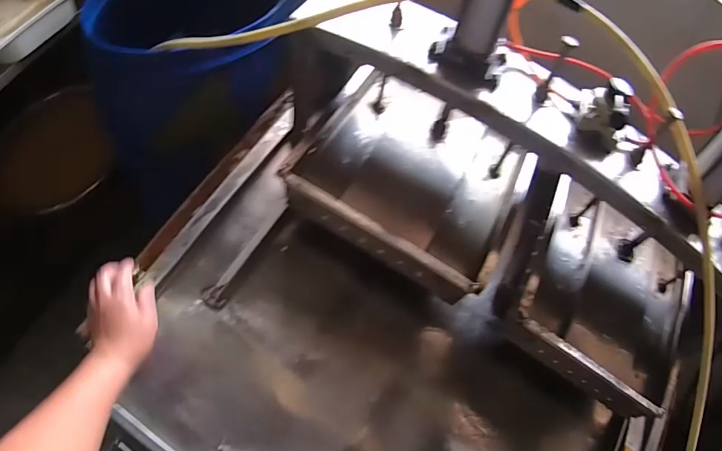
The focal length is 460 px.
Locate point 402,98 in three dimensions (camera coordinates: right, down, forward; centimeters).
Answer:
(8.6, -24.0, 85.3)

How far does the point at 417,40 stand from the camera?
0.67 meters

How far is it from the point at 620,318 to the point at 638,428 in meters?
0.26

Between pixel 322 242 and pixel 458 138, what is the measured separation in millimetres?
308

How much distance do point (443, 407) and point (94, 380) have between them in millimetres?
523

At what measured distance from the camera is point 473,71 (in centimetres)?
62.4

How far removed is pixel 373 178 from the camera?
0.74 meters

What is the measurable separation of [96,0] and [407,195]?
0.85 meters

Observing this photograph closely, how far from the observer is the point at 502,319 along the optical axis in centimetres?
79.5

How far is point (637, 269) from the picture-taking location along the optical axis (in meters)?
0.74

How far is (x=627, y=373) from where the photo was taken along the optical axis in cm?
63.4

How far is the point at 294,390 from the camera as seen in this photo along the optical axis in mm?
651

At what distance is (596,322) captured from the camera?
683 mm

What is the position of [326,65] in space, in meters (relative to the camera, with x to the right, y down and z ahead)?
(-0.059, -0.327, 0.899)

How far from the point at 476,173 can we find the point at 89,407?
689mm

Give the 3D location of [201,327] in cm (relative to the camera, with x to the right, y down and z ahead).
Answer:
(-24.9, 16.2, 67.8)

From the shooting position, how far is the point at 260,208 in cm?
80.9
